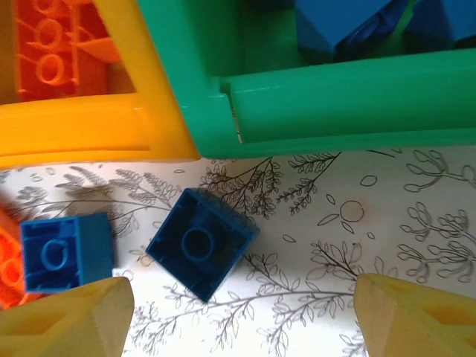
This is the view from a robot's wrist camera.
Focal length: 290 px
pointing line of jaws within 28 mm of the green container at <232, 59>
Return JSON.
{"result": false}

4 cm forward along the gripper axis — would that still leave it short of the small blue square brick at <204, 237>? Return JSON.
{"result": false}

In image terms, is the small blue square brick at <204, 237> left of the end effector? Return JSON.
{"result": true}

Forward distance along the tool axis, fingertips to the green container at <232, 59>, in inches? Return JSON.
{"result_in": 1.6}

